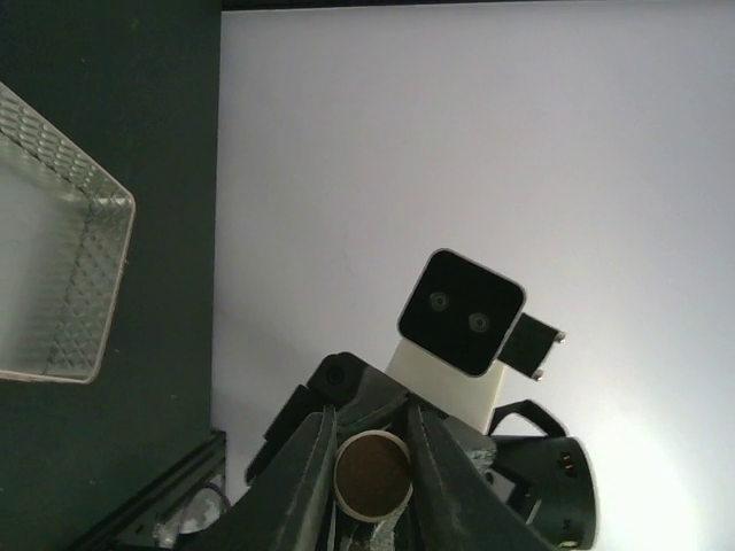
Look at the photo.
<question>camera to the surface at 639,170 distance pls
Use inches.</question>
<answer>Its depth is about 26.7 inches.</answer>
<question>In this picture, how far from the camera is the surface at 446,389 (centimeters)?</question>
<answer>About 19.2 centimeters.</answer>
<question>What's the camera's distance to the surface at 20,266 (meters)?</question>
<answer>The depth is 0.347 meters.</answer>
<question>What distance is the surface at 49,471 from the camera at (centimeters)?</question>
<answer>Roughly 38.6 centimeters.</answer>
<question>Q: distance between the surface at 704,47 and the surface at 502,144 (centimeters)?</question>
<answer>About 32.2 centimeters apart.</answer>
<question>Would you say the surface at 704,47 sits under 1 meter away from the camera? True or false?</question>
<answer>True.</answer>
